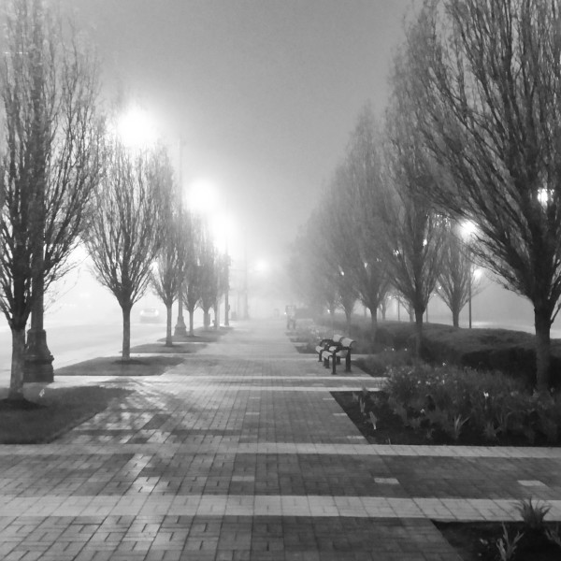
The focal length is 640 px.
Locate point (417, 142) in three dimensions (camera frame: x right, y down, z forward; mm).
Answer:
(2602, -2619, 12180)

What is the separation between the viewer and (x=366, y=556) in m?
4.43

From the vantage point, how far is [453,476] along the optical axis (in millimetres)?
6547

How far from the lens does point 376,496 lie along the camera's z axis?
5.79 metres

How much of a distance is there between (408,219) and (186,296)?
19085 mm

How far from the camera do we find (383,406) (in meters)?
10.6

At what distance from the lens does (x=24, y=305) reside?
10.1 meters

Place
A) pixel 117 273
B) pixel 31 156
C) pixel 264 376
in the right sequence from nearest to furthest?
1. pixel 31 156
2. pixel 264 376
3. pixel 117 273

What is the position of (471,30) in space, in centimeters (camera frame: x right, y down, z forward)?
(283, -370, 948)

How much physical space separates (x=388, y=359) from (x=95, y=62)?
32.8ft

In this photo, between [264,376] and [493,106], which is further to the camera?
[264,376]

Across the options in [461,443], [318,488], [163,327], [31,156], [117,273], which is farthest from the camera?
[163,327]

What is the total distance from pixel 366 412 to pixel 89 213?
5711 mm

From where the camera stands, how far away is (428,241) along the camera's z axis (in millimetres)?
15922

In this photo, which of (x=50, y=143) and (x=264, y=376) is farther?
(x=264, y=376)

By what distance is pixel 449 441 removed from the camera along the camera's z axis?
821 cm

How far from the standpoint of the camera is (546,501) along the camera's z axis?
5641 mm

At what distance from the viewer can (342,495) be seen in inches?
230

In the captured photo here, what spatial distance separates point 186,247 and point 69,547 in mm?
24446

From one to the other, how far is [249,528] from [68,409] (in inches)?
238

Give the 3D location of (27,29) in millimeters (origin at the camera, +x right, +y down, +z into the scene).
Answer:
(-4178, -4147, 10594)

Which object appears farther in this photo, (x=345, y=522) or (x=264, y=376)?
(x=264, y=376)

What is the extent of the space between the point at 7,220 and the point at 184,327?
82.2 feet
